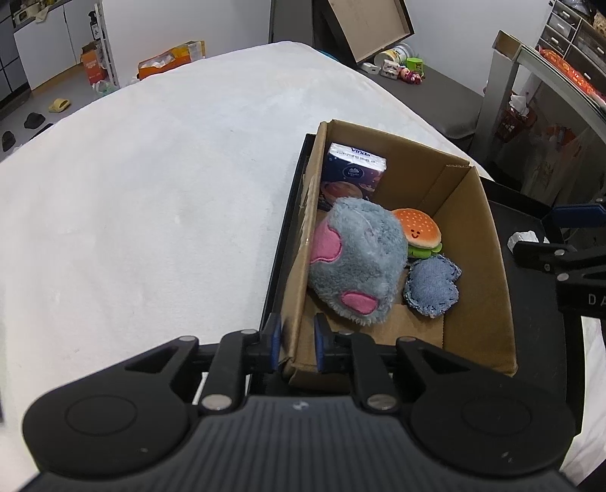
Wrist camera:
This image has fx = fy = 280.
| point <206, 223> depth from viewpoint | 11.1 inches |
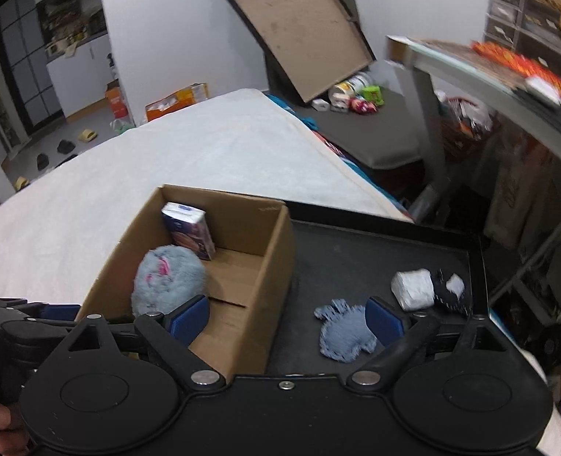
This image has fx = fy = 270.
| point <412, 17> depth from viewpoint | 23.0 inches |
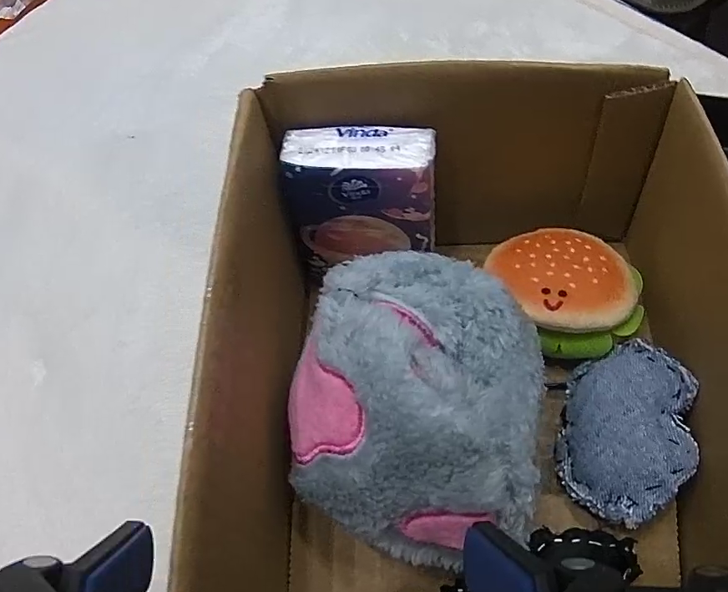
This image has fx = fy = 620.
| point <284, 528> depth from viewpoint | 7.9 inches |
